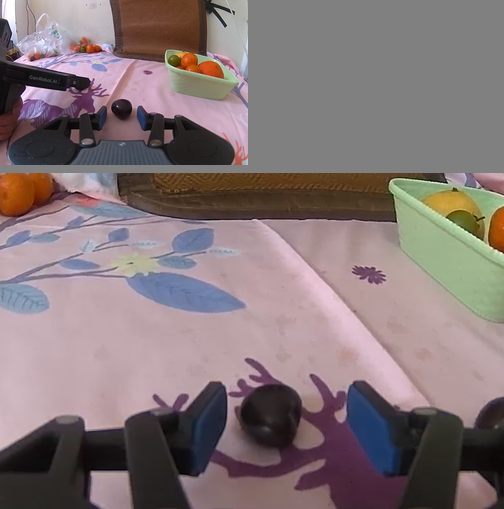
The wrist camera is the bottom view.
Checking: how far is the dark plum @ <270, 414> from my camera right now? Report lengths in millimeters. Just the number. 155
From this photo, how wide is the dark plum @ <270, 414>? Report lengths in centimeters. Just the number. 2.4
